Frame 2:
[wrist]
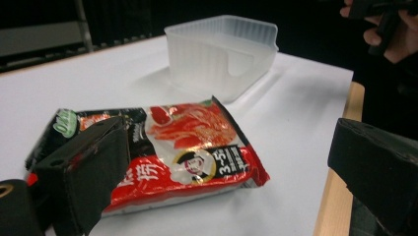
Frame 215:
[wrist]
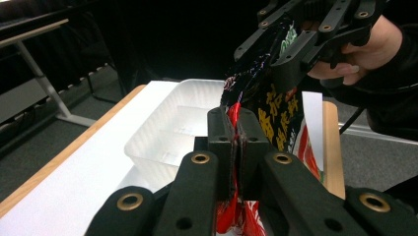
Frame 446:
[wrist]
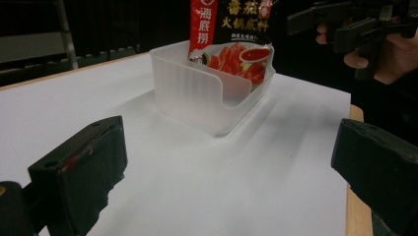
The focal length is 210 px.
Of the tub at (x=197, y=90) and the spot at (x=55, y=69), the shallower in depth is the tub at (x=197, y=90).
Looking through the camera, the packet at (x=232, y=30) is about 36.0cm away.
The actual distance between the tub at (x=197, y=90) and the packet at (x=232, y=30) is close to 15.1cm.
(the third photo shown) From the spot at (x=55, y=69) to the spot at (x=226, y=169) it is 226.4cm.
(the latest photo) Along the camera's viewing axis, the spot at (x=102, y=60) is 227.6cm out.
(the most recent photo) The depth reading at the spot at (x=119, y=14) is 237.3cm.
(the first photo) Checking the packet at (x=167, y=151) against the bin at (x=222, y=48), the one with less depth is the packet.
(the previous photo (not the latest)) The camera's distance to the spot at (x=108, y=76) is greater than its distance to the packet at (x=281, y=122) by 226.6cm.
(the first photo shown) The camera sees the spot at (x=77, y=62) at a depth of 43.7cm.
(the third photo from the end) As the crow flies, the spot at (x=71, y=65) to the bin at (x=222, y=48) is 32.0cm.
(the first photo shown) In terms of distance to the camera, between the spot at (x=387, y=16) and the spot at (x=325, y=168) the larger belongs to the spot at (x=387, y=16).
